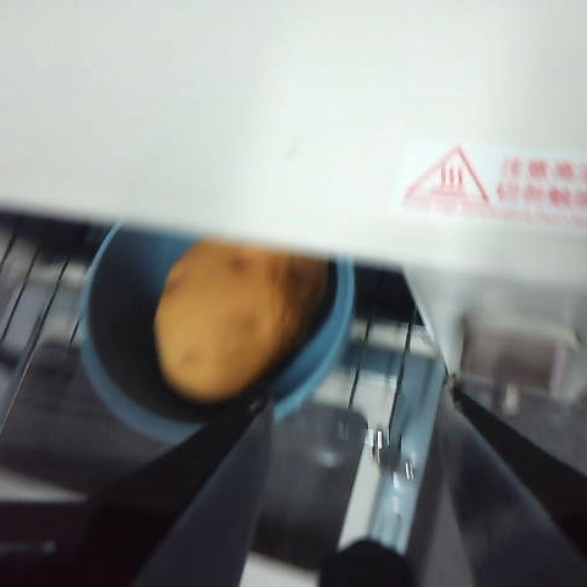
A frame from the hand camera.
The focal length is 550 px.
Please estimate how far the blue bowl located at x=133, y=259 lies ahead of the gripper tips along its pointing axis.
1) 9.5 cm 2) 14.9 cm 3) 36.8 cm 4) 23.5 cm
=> 2) 14.9 cm
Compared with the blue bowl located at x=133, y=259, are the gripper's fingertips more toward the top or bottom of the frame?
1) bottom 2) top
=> 1) bottom
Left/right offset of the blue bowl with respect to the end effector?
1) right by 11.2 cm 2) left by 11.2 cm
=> 2) left by 11.2 cm
